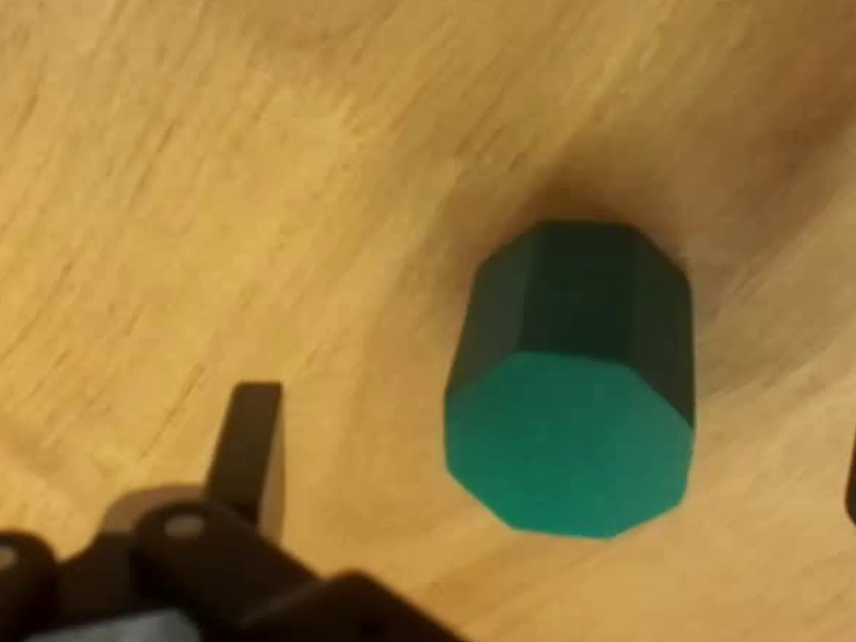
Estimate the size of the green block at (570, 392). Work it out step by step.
Actual span ≈ 5.1 cm
Edge pixels: (570, 222), (570, 535)
Span in pixels = 535 − 222 = 313 px
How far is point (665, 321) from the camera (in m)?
0.166
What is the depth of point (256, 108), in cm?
18.1
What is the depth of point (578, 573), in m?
0.231
